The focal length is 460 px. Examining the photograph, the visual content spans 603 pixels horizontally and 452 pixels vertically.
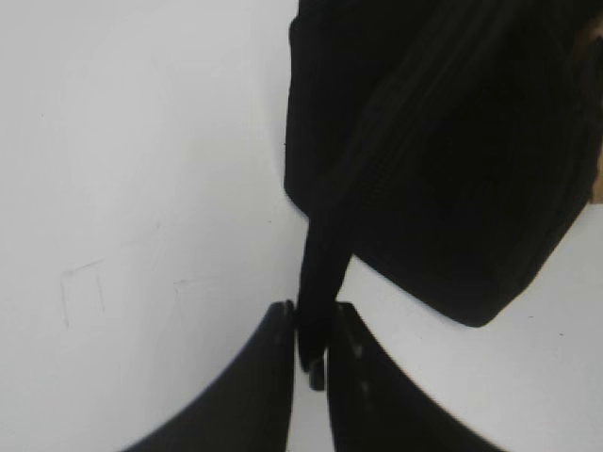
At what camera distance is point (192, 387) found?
293 millimetres

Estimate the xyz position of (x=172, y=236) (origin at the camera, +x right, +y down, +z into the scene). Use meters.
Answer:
(-0.094, 0.017, 0.329)

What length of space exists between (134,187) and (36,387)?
14.7 centimetres

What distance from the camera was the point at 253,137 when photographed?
0.347 m

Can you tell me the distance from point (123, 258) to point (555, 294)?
28.3cm

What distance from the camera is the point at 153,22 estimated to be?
1.306ft

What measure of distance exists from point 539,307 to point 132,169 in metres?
0.295

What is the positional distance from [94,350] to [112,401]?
35mm

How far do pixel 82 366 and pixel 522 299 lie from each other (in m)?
0.283

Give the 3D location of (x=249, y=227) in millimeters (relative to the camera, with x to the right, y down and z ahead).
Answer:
(-39, 10, 324)

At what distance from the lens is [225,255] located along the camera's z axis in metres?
0.320

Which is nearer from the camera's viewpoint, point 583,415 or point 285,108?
point 583,415

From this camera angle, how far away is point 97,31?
0.402m

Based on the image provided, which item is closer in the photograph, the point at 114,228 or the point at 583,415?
the point at 583,415

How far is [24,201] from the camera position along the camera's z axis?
0.352 meters

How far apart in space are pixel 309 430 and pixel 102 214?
8.23 inches

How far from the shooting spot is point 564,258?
289mm

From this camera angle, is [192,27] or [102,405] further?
[192,27]

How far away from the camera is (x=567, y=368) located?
26.7 centimetres

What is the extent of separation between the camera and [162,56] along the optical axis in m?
0.384

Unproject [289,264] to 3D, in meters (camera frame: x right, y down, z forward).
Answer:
(-0.010, 0.035, 0.312)
